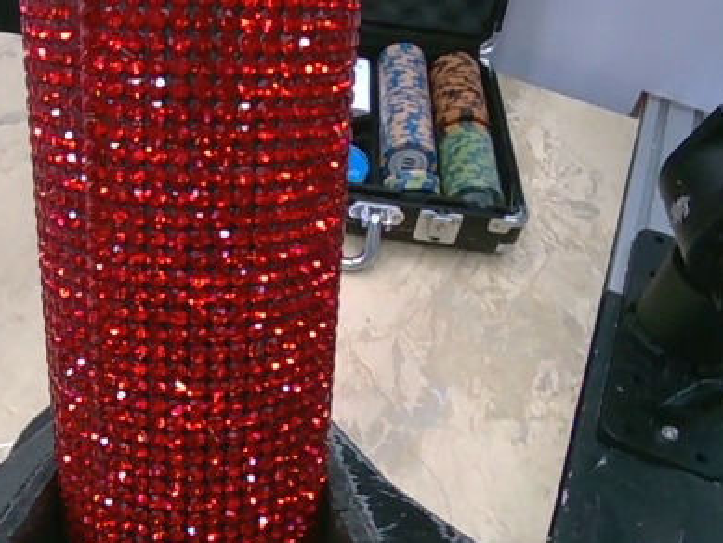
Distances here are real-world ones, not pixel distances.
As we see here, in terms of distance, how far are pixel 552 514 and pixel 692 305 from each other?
0.149 metres

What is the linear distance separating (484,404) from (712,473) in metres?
0.127

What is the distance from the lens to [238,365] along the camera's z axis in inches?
3.47

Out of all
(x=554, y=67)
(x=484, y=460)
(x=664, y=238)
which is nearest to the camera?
(x=484, y=460)

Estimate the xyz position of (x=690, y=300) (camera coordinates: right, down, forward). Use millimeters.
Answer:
(187, 17, 492)

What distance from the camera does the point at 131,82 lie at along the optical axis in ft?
0.253

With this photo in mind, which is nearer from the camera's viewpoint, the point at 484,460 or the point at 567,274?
the point at 484,460

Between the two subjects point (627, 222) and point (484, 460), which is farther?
point (627, 222)

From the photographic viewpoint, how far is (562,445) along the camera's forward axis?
47.4cm

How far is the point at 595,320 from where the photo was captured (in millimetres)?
554

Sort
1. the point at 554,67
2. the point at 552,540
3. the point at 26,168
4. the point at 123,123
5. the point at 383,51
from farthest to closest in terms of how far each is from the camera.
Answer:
1. the point at 554,67
2. the point at 383,51
3. the point at 26,168
4. the point at 552,540
5. the point at 123,123

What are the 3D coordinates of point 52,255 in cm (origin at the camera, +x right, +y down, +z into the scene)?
(-3.5, -0.2, 8.8)

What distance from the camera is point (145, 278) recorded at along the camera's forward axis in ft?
0.272

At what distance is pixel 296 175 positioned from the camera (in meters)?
0.086

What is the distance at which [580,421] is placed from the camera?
48.5cm

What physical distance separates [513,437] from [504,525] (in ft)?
0.188

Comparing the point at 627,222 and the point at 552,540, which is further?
the point at 627,222

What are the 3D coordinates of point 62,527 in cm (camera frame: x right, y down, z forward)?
(-3.5, 3.0, 8.7)

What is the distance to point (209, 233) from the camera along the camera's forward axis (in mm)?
82

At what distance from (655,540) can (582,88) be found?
458 millimetres

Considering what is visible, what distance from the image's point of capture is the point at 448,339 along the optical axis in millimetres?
513

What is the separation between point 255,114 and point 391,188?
461 mm

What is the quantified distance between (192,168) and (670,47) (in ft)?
2.379
